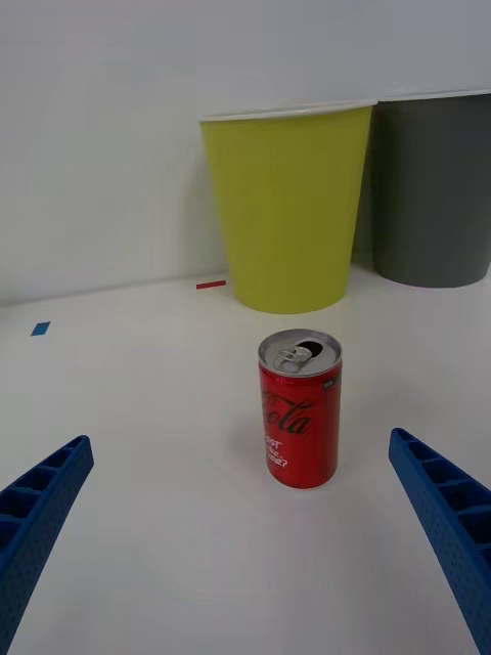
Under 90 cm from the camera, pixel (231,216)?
Yes
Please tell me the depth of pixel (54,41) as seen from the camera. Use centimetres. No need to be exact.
Somewhere near 48 cm.
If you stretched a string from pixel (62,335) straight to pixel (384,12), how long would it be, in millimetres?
Estimated: 598 mm.
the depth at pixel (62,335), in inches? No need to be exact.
The camera is 21 in from pixel (62,335).
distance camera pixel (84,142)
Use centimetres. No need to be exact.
Roughly 54 cm.
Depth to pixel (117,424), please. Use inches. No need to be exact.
Approximately 14 in.
